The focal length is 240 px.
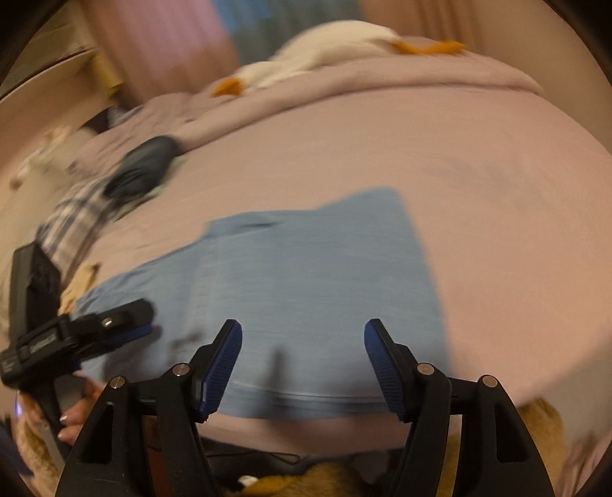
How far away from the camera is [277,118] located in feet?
1.74

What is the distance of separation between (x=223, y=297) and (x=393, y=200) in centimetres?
19.9

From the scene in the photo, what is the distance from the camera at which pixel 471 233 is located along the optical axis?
17.7 centimetres

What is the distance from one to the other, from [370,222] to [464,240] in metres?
0.09

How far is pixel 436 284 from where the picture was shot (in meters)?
0.16

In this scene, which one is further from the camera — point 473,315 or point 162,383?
point 473,315

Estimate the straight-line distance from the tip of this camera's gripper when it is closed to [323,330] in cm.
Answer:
4.9

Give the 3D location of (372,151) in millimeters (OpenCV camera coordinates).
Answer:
(94, -156, 301)

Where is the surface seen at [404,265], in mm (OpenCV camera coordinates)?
(80, 3, 181)

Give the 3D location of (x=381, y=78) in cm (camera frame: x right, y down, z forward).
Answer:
(19.6, -47.1, 44.9)

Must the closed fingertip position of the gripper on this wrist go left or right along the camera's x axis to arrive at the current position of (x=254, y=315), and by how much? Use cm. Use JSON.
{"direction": "left", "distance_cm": 4.6}

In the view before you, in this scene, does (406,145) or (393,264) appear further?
(406,145)

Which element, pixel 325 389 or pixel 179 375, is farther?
pixel 325 389

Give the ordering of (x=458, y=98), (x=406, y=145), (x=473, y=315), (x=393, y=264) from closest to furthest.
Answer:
(x=473, y=315)
(x=393, y=264)
(x=406, y=145)
(x=458, y=98)

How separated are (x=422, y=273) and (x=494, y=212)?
115mm

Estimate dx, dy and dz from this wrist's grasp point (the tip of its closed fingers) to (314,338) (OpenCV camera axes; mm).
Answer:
(6, 21, 43)

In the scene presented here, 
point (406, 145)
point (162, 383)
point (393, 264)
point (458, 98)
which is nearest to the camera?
point (162, 383)

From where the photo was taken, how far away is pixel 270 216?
0.813ft

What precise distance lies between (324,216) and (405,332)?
13.8 centimetres

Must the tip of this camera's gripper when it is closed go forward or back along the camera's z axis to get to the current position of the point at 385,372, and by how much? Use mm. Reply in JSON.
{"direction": "back", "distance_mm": 47}

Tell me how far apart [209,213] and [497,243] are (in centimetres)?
37.2

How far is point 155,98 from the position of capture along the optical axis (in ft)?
3.15

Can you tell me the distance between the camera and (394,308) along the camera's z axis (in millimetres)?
164

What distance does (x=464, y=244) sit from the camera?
174 mm

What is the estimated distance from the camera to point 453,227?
18.7cm

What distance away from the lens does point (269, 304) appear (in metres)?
0.20

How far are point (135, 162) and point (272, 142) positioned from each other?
0.39m
